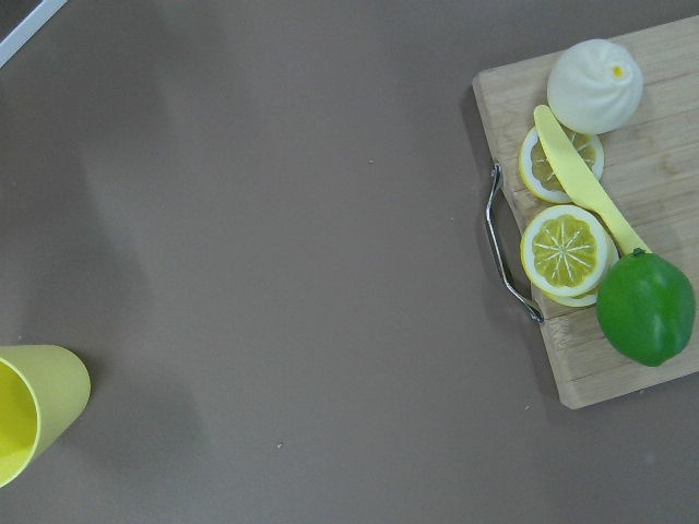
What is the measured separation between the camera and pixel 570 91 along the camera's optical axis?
31.5cm

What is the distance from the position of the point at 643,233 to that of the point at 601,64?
0.383 ft

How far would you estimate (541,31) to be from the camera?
35.8 cm

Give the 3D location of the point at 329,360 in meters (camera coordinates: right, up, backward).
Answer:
(-0.014, -0.066, -0.349)

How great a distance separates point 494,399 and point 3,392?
0.324 metres

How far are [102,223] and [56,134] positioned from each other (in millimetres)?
67

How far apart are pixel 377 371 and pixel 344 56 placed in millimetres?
219

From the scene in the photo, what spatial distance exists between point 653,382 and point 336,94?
11.54 inches

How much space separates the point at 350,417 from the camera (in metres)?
0.349

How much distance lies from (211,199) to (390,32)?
17.0cm

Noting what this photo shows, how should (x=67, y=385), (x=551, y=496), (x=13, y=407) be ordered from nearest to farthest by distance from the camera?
1. (x=67, y=385)
2. (x=13, y=407)
3. (x=551, y=496)

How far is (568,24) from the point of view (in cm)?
35.9

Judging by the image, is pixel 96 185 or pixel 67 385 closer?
pixel 67 385

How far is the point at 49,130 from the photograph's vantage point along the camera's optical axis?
341 mm

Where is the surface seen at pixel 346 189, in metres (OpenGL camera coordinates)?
(-0.002, 0.052, -0.351)

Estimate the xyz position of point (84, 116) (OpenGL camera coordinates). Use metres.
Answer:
(-0.179, 0.100, -0.342)

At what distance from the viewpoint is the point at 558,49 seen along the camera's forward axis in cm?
35.9

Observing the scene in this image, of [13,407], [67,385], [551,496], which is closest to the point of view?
[67,385]

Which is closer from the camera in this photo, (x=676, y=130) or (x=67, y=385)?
(x=67, y=385)

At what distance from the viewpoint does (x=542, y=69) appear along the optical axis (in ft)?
1.121

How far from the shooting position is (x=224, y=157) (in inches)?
13.64

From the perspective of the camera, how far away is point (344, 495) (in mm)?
349
